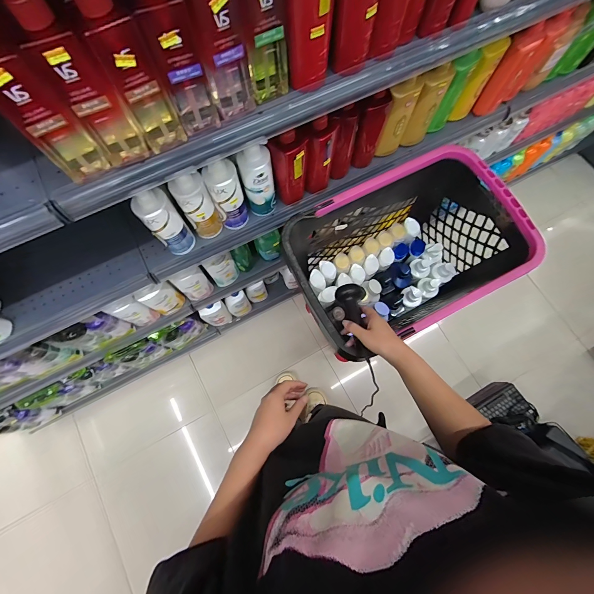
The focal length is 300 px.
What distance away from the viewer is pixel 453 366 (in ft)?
4.95

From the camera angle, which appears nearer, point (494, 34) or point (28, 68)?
point (28, 68)

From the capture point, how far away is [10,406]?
104.6 cm

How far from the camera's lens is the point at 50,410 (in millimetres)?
1200

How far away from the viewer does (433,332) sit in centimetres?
152.0

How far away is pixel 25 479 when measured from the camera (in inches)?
56.13

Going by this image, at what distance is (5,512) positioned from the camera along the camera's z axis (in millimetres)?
1386

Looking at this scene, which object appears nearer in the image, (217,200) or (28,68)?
(28,68)

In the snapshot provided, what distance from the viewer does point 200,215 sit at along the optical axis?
710 millimetres

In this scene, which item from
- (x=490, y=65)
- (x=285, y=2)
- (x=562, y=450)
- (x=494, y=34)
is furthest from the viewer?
(x=562, y=450)

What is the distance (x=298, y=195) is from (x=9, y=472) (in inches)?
72.89

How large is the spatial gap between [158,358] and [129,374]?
17.1cm

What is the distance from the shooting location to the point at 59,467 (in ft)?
4.87

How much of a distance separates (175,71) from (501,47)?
2.479 feet

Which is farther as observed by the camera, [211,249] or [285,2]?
[211,249]

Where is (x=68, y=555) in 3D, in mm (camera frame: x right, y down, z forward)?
(-1105, 1248, 1434)

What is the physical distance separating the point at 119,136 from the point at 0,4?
0.549 ft

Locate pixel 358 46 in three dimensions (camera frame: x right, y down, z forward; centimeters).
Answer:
(10.1, -41.2, 48.7)

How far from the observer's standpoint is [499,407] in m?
1.32

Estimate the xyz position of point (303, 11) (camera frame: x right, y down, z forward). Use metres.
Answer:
(0.009, -0.411, 0.427)

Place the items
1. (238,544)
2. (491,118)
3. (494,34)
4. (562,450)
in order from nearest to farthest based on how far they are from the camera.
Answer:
1. (238,544)
2. (494,34)
3. (491,118)
4. (562,450)

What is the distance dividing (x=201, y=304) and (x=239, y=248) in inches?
11.33

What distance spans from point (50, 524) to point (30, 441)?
415mm
